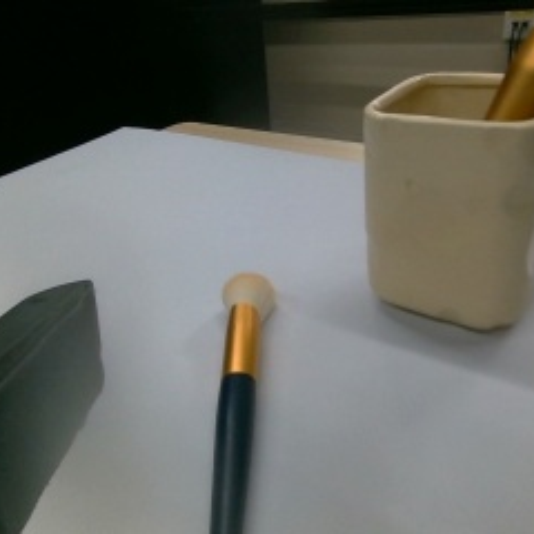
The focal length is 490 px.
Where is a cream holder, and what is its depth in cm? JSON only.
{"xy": [455, 201], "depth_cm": 20.9}
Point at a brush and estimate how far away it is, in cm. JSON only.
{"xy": [236, 386], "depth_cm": 21.3}
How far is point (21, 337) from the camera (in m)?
0.069
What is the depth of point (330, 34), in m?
1.556
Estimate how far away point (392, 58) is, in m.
1.481
